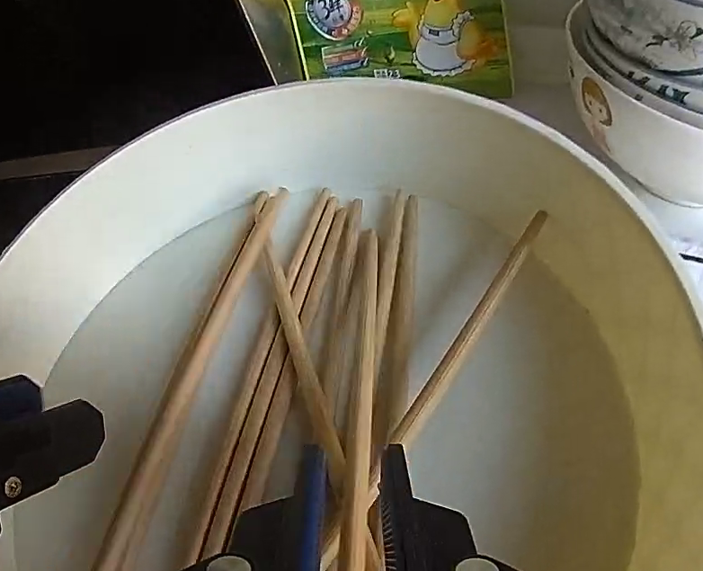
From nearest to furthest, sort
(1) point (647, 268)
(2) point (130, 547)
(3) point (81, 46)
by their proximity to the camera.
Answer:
(1) point (647, 268), (2) point (130, 547), (3) point (81, 46)

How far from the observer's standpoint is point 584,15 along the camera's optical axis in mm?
222

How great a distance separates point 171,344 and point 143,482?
6.5cm

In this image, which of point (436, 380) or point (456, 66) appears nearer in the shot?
point (436, 380)

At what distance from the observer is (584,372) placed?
18.6 centimetres

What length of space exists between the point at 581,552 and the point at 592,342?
0.253ft

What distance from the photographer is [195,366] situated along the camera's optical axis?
22.2 centimetres

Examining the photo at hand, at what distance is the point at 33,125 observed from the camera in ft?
1.229

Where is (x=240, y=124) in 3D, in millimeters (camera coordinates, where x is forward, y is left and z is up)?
(238, 49, 73)

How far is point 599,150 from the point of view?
27.7cm

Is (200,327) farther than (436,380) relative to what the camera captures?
Yes

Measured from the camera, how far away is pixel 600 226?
0.172 metres

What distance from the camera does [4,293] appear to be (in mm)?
219

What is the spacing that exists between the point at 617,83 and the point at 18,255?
0.887 ft

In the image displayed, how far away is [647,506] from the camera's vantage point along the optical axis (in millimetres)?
149

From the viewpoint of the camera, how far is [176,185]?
0.255m

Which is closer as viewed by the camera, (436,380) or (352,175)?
(436,380)

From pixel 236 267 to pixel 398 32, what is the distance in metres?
0.166

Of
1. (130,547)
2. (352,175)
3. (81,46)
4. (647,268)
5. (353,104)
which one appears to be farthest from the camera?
(81,46)

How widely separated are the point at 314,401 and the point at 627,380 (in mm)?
114

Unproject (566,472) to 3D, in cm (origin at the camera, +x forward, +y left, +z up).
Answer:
(16.8, -7.3, -6.1)

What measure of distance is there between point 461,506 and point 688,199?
0.565ft

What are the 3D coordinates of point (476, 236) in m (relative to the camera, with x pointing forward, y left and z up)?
(0.227, -0.052, 0.021)
